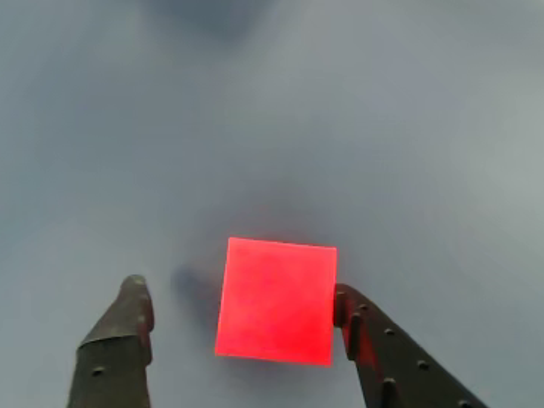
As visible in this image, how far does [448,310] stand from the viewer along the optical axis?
0.15 m

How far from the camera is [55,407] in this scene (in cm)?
14.4

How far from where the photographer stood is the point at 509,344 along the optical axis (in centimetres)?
15.4

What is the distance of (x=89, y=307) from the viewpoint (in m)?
0.15

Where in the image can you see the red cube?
[279,300]
